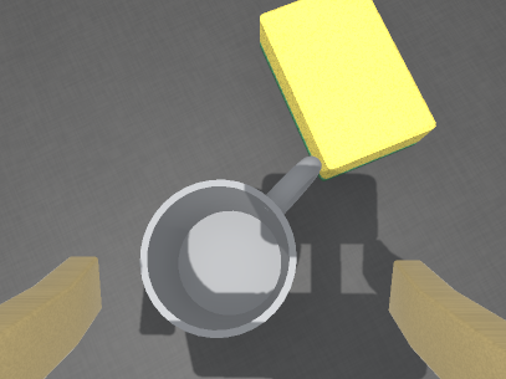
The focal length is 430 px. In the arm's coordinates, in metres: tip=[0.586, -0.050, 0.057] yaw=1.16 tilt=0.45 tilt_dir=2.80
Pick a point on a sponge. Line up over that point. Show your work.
Sponge: pixel (343, 78)
Spot straight below the gripper: (251, 282)
Offset right in the image ≈ 0.051 m
Offset up in the image ≈ 0.114 m
Image right, in the arm's axes = (cos(yaw), sin(yaw)) = (cos(1.16), sin(1.16)) = (0.399, 0.917)
Image up, in the arm's axes = (-sin(yaw), cos(yaw)) = (-0.917, 0.399)
Move = offset right * image right + offset up * image up = 0.051 * (0.399, 0.917) + 0.114 * (-0.917, 0.399) = (-0.084, 0.092) m
Target = tip + move = (0.586, -0.050) + (-0.084, 0.092) = (0.502, 0.042) m
Length of the move = sqrt((-0.084)^2 + 0.092^2) = 0.125 m
Lined up to begin with (within 0.02 m)? 0.125 >= 0.02, so no
